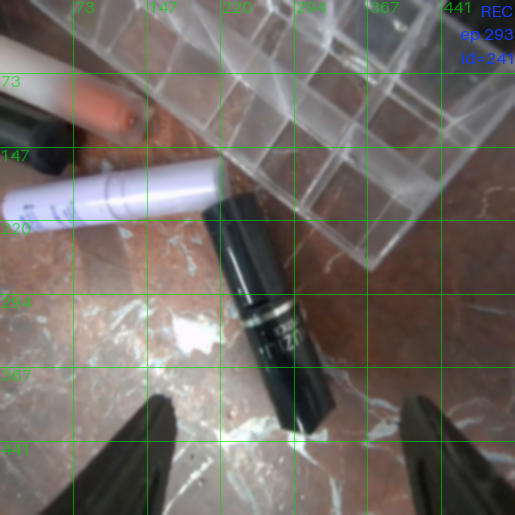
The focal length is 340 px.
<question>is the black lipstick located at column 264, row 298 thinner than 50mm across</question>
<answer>yes</answer>
